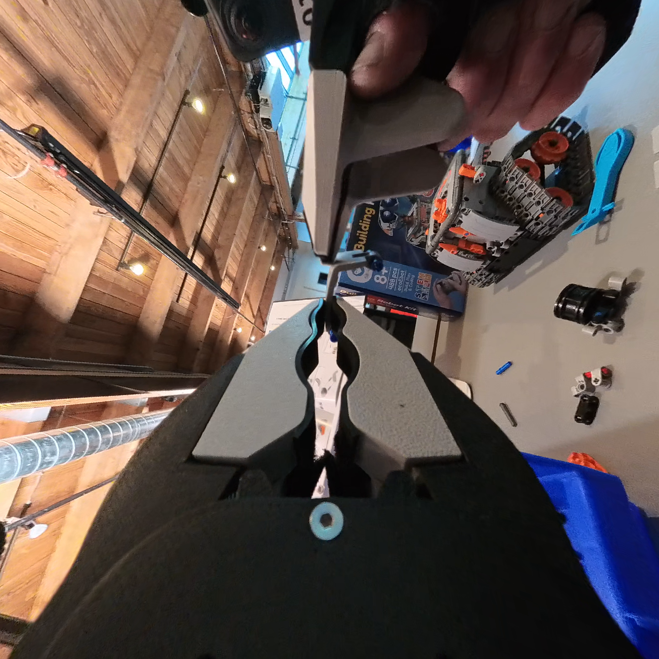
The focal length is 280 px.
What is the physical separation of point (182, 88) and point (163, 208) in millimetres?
1449

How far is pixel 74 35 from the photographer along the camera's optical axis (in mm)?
2141

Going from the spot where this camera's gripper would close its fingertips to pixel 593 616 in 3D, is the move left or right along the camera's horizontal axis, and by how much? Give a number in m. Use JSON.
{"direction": "right", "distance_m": 0.040}

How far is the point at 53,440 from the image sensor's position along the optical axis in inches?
73.57

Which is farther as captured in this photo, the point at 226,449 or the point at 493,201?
the point at 493,201

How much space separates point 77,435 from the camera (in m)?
2.06

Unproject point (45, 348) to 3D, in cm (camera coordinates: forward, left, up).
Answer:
(221.2, 227.5, -15.5)

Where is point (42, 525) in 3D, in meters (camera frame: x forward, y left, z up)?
(2.592, 2.695, -1.839)

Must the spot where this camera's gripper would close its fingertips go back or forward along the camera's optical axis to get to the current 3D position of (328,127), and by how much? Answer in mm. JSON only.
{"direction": "back", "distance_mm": 49}

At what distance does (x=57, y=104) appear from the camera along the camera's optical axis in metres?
2.13

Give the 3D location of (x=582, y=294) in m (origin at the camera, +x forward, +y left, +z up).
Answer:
(0.218, -0.199, 0.027)

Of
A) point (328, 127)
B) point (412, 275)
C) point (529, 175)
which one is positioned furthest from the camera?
point (412, 275)

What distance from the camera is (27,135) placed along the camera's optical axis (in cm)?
168.4

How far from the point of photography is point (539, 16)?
110 mm

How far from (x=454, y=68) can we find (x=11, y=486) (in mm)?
3331

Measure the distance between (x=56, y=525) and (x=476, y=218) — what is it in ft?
15.27

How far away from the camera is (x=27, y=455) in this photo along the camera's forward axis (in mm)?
1682

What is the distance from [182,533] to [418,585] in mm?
39

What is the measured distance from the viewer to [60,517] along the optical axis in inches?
118.09

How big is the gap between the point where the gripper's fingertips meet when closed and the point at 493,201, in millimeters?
267

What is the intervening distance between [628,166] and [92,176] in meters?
2.92

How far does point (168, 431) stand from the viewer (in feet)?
0.23

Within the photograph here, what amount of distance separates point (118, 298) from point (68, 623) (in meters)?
3.88

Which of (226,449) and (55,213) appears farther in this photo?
(55,213)

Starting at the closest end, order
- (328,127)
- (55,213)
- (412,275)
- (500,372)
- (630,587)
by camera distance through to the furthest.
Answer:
1. (328,127)
2. (630,587)
3. (500,372)
4. (412,275)
5. (55,213)

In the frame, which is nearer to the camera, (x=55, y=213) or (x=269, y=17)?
(x=269, y=17)

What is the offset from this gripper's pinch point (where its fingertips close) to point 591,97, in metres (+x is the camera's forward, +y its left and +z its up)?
(0.141, -0.278, 0.230)
